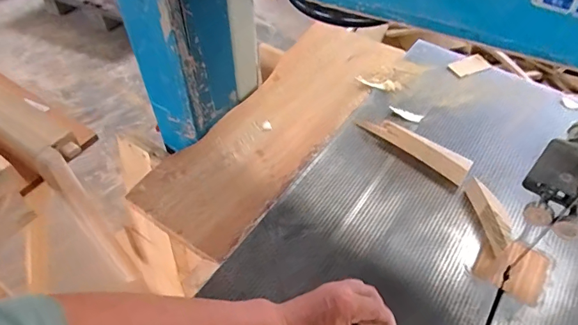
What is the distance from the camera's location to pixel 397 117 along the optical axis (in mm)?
762

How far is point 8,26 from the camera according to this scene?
193.4 centimetres

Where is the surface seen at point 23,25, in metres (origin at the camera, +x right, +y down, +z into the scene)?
(-1.207, -0.623, 1.900)

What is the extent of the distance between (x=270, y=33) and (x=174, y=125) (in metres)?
1.662

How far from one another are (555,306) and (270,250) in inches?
15.28

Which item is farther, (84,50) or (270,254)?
(84,50)

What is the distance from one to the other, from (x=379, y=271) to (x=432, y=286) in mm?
72

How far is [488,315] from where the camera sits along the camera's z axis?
53.7cm

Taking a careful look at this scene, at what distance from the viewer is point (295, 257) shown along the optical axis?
579mm

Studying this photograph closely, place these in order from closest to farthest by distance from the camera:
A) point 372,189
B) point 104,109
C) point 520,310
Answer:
1. point 520,310
2. point 372,189
3. point 104,109

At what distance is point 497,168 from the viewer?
2.296 ft

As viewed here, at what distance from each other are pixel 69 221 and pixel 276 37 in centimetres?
141.4

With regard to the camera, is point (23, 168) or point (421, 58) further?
point (421, 58)

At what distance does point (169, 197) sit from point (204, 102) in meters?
0.160

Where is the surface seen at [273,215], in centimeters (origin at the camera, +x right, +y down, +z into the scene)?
(-2.2, 7.9, 62.1)

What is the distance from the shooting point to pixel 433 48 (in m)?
0.923

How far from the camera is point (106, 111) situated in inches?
69.21

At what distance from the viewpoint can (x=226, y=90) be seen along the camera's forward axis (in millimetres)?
708

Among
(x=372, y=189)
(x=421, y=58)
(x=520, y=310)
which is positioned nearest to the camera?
(x=520, y=310)

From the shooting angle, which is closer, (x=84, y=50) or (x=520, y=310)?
(x=520, y=310)

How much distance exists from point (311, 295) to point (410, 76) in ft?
1.735

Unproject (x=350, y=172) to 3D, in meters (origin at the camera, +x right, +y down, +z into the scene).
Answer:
(0.100, 0.016, 0.681)

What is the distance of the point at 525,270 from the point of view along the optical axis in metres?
0.577
